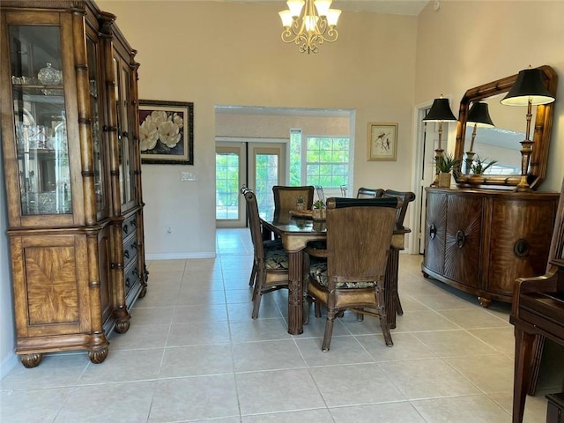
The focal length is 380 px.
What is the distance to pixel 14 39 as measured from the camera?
2.13 meters

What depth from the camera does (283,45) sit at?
198 inches

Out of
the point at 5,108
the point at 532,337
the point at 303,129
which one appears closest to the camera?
the point at 532,337

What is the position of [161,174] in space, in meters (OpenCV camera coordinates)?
(-1.57, -0.48, 4.99)

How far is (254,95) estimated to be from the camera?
5039 mm

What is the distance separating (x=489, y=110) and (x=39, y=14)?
392cm

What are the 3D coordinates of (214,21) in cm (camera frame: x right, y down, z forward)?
(-86, -242, 487)

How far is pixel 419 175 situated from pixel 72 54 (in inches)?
180

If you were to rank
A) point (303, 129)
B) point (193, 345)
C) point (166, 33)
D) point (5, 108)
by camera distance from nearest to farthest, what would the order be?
point (5, 108), point (193, 345), point (166, 33), point (303, 129)

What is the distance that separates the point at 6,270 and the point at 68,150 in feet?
2.64

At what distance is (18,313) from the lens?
7.31 ft

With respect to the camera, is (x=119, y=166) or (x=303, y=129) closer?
(x=119, y=166)

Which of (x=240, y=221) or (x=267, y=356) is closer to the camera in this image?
(x=267, y=356)

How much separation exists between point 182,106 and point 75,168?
2.92 m

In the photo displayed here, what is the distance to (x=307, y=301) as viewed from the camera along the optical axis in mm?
3180

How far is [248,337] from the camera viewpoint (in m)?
2.76

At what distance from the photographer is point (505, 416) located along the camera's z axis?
1904 millimetres

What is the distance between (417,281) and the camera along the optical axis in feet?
14.0

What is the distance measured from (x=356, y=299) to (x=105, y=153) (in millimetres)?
1985

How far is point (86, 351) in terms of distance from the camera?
2.45 m

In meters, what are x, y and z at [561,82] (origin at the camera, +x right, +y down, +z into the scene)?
(2.29, -1.06, 3.13)

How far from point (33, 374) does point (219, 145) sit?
606 centimetres

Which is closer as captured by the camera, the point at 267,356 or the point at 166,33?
the point at 267,356
